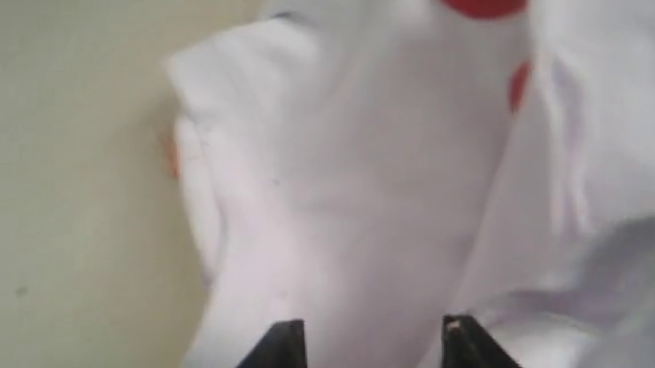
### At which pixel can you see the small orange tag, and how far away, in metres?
<172, 157>, 0.242 m

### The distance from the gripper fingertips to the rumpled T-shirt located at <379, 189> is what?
0.091 m

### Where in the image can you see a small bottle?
Not visible

